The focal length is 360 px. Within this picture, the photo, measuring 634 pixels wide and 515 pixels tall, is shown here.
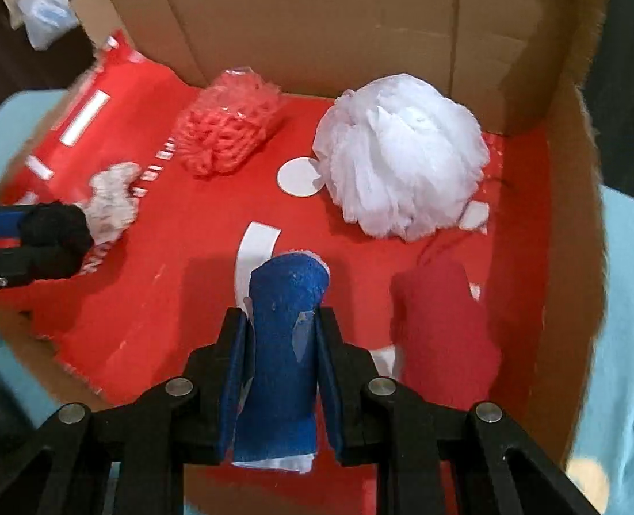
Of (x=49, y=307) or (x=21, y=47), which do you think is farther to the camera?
(x=21, y=47)

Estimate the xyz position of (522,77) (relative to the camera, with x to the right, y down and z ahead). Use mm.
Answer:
(130, -105, 172)

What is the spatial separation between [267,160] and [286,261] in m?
0.129

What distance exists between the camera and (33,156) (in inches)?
8.12

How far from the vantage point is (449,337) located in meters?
0.143

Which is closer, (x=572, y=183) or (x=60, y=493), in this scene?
(x=60, y=493)

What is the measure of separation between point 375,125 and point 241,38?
0.147 metres

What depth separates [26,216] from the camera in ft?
0.448

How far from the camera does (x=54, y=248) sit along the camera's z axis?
0.133 m

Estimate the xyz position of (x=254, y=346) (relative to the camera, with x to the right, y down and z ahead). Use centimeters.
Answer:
(-1.9, 2.8, 10.9)

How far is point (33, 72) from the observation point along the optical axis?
874 mm

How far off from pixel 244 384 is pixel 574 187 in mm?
161

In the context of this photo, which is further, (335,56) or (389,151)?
(335,56)

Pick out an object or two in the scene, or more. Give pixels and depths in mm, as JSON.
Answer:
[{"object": "white pouf", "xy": [401, 161], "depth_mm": 154}, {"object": "red cloth", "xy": [444, 339], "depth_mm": 143}, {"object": "blue roll", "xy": [283, 350], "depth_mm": 105}]

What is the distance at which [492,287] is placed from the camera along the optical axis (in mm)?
177

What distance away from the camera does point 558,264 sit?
13.7cm

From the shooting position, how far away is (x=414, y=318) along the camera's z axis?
0.155m

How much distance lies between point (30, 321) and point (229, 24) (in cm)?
26.5
